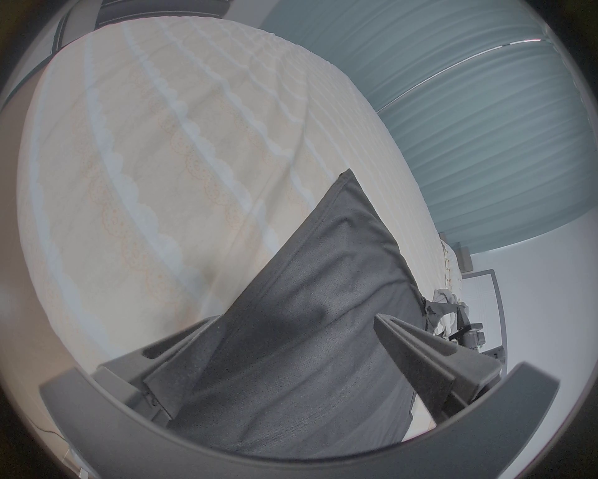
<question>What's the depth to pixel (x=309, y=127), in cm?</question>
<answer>24.1 centimetres.</answer>
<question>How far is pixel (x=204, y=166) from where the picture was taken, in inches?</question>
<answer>4.9 inches.</answer>
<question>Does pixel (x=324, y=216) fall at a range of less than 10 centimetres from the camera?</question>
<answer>No.</answer>
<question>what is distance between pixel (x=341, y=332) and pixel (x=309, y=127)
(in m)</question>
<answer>0.306 metres.</answer>
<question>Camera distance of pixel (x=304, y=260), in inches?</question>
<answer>6.3 inches.</answer>
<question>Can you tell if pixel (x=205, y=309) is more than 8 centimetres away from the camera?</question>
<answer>Yes.</answer>
